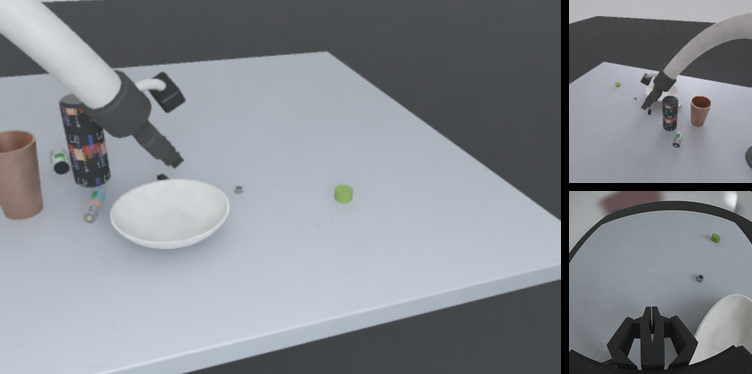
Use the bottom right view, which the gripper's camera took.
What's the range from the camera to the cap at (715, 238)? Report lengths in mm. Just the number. 183
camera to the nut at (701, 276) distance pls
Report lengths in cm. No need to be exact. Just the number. 15
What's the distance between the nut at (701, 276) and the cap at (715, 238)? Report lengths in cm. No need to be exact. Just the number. 14
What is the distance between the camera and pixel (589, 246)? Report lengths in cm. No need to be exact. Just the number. 30
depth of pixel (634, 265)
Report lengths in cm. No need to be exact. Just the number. 19
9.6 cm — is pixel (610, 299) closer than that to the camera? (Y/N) N
